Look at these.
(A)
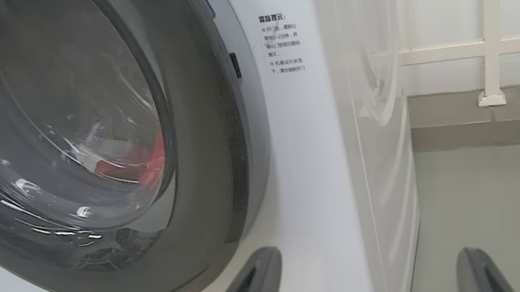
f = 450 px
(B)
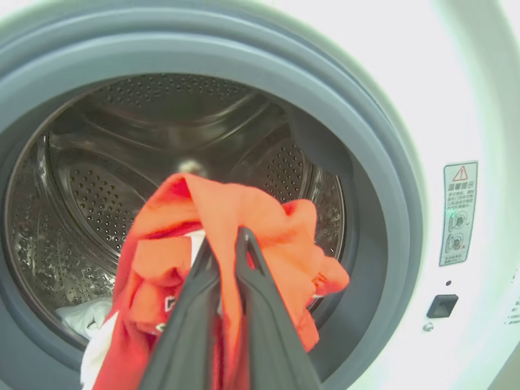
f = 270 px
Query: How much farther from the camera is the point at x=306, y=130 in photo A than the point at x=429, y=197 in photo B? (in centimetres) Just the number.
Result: 23.0
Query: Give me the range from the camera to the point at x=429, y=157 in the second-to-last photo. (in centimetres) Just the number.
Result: 120.5
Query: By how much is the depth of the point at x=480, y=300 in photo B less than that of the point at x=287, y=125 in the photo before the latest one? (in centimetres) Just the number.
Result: 19.9
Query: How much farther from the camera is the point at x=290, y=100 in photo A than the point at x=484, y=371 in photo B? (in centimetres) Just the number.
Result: 15.8
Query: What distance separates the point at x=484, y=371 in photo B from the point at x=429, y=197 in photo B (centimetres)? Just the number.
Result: 19.9
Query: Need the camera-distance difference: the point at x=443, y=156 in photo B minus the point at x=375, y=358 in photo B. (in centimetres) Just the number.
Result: -5.2
